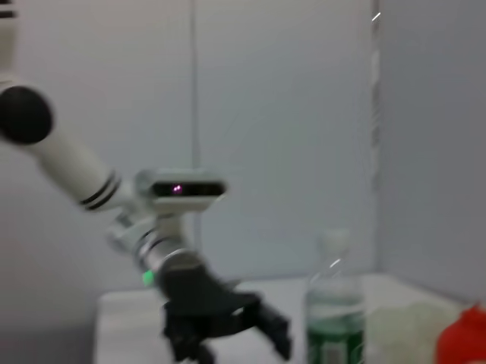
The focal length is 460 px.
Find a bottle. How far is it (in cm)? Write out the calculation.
Pixel: (335, 299)
Edges: (306, 297), (363, 297)
Size in the image = 363 - 306 = 57 px
True size ≈ 5.5 cm
Distance from the camera = focal length · true size / size in the image = 460 · 5.5 / 57 = 44.4 cm
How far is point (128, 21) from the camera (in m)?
0.86
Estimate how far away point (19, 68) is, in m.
0.81
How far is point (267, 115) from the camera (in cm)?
95.0
